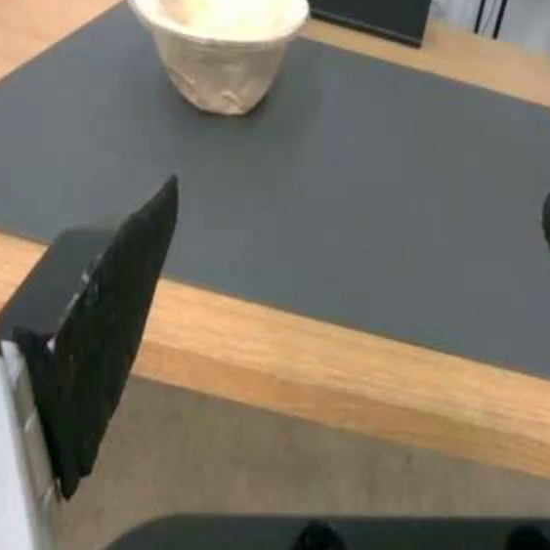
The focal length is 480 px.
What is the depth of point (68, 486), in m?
0.082
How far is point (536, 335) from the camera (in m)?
0.292
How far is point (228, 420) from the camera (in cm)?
119.3
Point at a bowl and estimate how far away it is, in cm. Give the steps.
Pixel: (211, 43)
Opposite edges: (138, 19), (282, 55)
Size in the image = √((282 - 138)² + (55 - 19)²) = 148 px
Actual size ≈ 10.8 cm
Distance from the camera = focal length × actual size / size in the image = 480 × 10.8 / 148 = 35.0 cm
